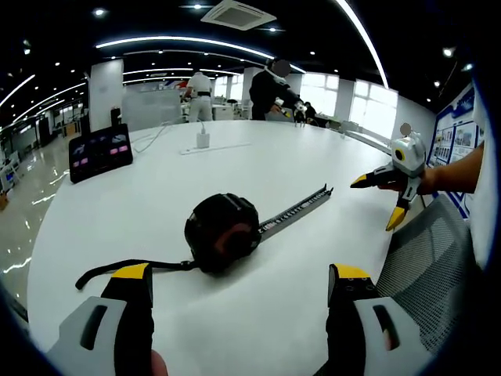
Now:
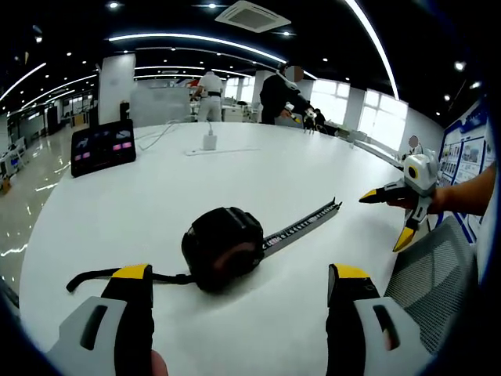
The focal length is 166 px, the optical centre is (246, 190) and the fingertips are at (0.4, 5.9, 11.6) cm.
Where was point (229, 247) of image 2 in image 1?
[227, 228]
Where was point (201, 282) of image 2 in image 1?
[203, 266]
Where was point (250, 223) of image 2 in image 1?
[245, 206]
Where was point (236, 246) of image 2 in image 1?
[233, 226]
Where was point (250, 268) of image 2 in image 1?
[249, 251]
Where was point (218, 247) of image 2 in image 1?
[217, 227]
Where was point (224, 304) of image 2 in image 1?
[226, 285]
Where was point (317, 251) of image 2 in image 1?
[312, 234]
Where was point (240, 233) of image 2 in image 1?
[237, 214]
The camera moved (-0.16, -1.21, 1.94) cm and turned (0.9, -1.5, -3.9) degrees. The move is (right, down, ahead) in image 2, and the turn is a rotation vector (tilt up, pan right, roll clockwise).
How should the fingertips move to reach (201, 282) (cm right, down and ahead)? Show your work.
Match in image 1: (203, 266)
Lens distortion: too large to triangulate
Depth ≈ 14.9 cm
Right of the camera ≈ -4.7 cm
Down from the camera ≈ 9.5 cm
Offset = (right, down, depth) − fingertips = (-4.7, 9.5, 14.9) − (0.4, 5.9, 11.6) = (-5.1, 3.6, 3.3) cm
Would the fingertips close on that exact spot? no
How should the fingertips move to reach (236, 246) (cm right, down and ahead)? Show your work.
Match in image 1: (233, 226)
Lens distortion: too large to triangulate
Depth ≈ 13.9 cm
Right of the camera ≈ -0.9 cm
Down from the camera ≈ 4.9 cm
Offset = (right, down, depth) − fingertips = (-0.9, 4.9, 13.9) − (0.4, 5.9, 11.6) = (-1.3, -1.0, 2.3) cm
Would the fingertips close on that exact spot? no
